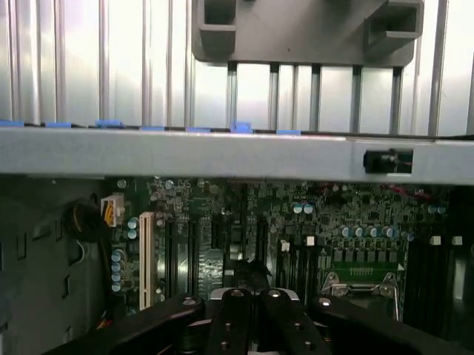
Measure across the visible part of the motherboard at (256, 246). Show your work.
Physical span ≈ 27.4 cm
Opposite edges: (111, 244), (407, 250)
Apparent span = √((407 - 111)² + (250 - 244)²) = 296 px
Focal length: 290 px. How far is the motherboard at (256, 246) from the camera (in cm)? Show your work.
Depth = focal length × physical span / apparent span = 290 × 27.4 / 296 = 26.8 cm
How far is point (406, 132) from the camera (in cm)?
28.5
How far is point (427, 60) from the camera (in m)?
0.28
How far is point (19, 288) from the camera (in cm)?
15.8
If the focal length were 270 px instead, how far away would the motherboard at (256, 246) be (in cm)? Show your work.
Depth = focal length × physical span / apparent span = 270 × 27.4 / 296 = 25.0 cm
